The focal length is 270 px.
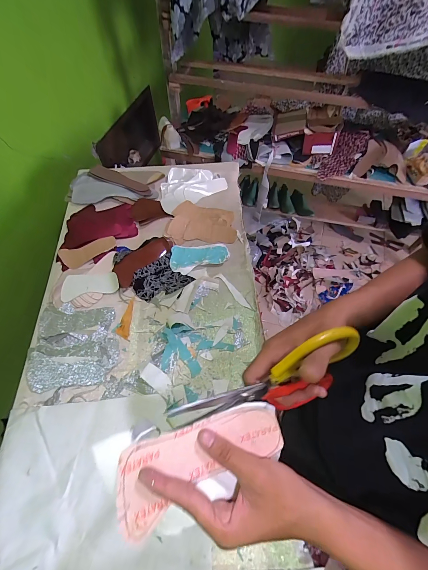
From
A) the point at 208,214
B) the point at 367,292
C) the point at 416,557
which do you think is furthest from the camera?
the point at 208,214

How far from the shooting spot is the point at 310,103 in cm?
121.0

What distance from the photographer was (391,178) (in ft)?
3.863

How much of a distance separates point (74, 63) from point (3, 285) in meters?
1.034

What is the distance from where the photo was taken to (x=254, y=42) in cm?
103.5

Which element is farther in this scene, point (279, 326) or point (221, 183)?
point (279, 326)

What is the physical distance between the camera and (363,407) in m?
0.280

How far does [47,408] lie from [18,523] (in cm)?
19.8

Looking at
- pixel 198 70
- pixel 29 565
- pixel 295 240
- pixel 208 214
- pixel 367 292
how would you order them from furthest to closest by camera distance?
pixel 295 240
pixel 198 70
pixel 208 214
pixel 29 565
pixel 367 292

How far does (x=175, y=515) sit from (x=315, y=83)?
149.8cm

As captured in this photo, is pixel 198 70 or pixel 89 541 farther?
pixel 198 70

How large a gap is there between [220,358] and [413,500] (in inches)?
18.11

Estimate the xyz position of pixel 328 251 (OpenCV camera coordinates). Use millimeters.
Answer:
(770, -227, 1791)

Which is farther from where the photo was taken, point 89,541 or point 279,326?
point 279,326

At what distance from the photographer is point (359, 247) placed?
182.7 cm

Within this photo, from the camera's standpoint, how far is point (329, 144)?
4.014 ft

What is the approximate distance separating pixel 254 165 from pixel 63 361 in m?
1.079

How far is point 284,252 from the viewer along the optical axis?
69.73 inches

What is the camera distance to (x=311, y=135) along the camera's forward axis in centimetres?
116.6

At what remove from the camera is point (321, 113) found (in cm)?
122.7

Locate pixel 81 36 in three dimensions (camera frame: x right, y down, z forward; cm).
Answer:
(-54.8, -103.1, 110.3)

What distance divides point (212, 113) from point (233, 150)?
0.192m

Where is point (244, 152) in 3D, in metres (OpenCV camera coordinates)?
(0.139, -0.599, 1.197)
